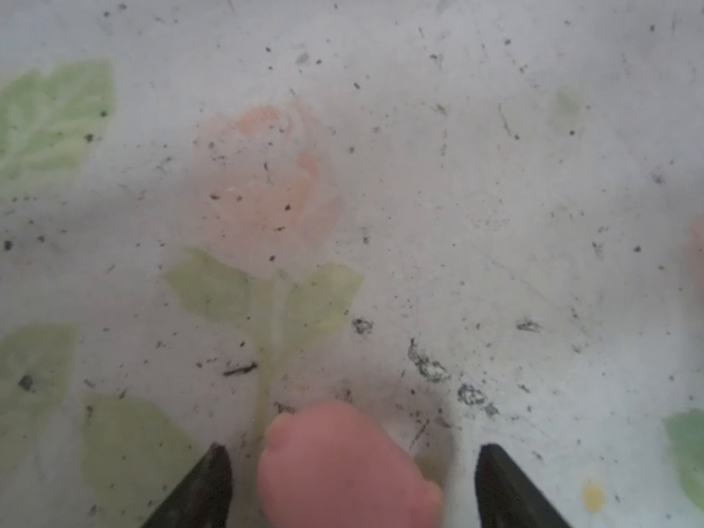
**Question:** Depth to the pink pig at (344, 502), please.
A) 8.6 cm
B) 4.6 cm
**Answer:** A)

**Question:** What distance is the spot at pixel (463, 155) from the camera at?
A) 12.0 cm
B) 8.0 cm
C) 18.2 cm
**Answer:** A)

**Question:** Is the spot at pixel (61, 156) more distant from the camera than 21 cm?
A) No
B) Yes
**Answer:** A)

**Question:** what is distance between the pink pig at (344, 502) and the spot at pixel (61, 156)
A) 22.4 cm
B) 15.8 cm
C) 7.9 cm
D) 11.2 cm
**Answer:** D)

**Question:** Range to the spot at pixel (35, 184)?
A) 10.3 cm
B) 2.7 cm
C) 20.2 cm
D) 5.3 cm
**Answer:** A)

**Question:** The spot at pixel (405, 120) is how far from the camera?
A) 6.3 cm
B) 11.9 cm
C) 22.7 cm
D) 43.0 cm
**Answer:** B)

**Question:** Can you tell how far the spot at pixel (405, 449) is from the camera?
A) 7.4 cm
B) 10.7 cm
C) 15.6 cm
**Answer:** B)

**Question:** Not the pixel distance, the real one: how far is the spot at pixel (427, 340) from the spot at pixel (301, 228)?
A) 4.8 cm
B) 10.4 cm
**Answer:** A)

